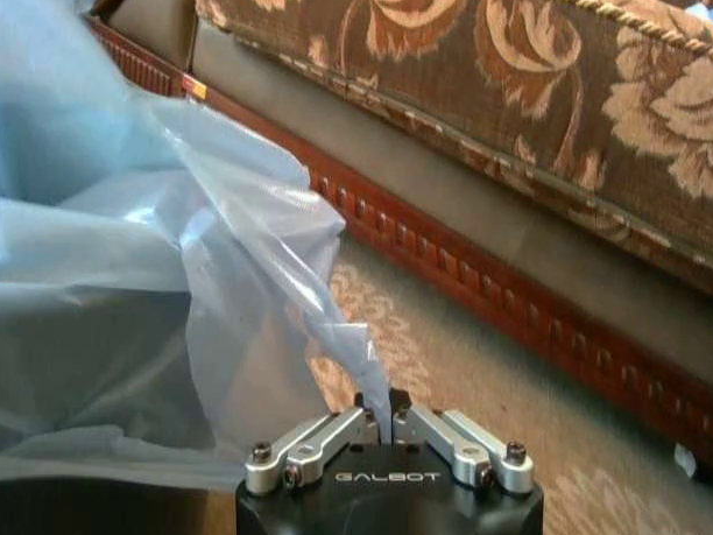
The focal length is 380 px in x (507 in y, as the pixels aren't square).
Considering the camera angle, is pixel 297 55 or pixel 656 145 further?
pixel 297 55

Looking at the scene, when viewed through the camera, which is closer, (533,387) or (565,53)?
(565,53)

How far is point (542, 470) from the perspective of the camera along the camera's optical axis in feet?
1.81

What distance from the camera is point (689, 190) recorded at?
445mm

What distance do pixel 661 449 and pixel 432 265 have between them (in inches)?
18.83

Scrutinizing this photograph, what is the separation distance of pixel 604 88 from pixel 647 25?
68 millimetres

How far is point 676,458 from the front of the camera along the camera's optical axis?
65.9cm

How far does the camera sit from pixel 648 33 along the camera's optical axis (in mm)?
450

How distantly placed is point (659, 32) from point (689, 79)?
0.175 ft

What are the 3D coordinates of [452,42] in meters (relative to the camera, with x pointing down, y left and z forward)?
(-0.225, -0.127, 0.507)

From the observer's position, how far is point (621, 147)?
461mm

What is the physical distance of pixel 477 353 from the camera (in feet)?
2.31

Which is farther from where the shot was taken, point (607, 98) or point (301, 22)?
point (301, 22)

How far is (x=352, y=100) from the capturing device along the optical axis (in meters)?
0.66

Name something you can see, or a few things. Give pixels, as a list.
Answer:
- bag (120,280)

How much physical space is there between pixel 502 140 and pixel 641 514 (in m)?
0.47

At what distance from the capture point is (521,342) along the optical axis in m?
0.62

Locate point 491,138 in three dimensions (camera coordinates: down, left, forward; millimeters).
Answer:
(-129, -179, 507)
